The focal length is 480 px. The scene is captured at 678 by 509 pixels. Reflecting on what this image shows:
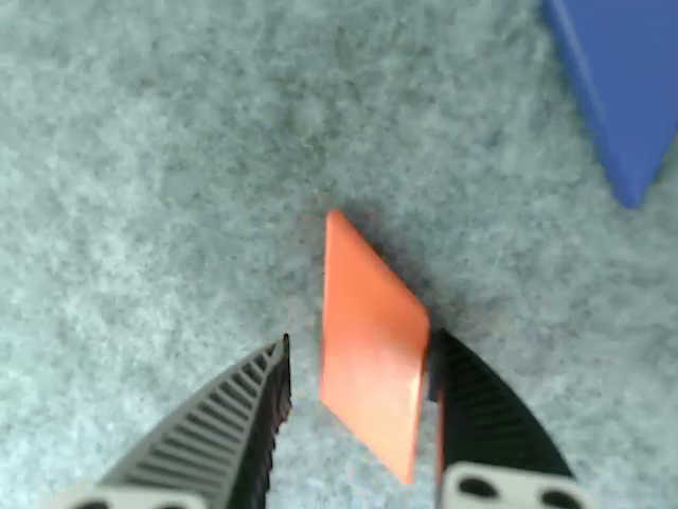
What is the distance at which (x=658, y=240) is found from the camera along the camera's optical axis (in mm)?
105

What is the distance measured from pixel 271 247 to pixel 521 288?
60mm

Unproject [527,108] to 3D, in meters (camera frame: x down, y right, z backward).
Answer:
(-0.030, 0.039, -0.099)

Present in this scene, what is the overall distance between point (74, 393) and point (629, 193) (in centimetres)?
15.1

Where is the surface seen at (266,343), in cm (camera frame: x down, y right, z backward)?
(2.3, -1.9, -12.5)

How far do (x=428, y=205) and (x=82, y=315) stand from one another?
0.316 feet

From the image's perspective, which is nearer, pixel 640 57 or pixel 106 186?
pixel 640 57

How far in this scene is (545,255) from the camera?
109 mm

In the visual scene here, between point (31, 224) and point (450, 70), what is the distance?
0.357 ft

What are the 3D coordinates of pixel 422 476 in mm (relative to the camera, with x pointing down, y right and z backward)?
(63, 24, -136)

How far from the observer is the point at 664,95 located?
0.091 metres

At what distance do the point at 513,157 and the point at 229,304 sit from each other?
0.249 ft

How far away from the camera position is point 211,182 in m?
0.112

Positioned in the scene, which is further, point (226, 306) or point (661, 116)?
point (226, 306)

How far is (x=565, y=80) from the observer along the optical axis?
0.316 feet

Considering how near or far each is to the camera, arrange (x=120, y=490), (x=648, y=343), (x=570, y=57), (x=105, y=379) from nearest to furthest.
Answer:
(x=120, y=490)
(x=570, y=57)
(x=648, y=343)
(x=105, y=379)

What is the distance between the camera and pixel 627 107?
0.303ft

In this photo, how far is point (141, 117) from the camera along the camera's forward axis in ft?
0.357

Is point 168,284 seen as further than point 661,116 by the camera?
Yes

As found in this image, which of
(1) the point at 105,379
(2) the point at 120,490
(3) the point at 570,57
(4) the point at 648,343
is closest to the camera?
(2) the point at 120,490

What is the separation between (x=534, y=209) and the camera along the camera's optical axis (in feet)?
0.347

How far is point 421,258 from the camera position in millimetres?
112

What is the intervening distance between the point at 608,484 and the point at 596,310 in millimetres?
53
